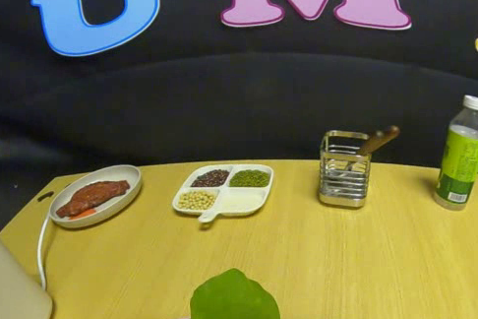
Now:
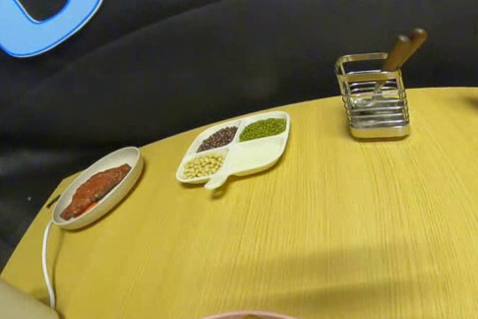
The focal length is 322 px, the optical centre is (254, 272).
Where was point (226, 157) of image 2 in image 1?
[217, 197]
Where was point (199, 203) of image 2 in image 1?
[188, 231]
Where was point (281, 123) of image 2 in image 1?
[266, 177]
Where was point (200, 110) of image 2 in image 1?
[200, 147]
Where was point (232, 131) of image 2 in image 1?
[224, 174]
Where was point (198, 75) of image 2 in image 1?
[207, 116]
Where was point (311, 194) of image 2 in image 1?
[278, 241]
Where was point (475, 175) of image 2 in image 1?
[407, 245]
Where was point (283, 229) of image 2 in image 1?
[253, 265]
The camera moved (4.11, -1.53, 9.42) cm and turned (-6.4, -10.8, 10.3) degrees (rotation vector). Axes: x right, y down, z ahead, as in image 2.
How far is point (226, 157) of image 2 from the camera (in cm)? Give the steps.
In image 1: (217, 197)
Lens distortion: too large to triangulate
Depth ≈ 39.6 cm
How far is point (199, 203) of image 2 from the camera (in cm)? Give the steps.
In image 1: (188, 231)
Lens distortion: too large to triangulate
Depth ≈ 38.6 cm
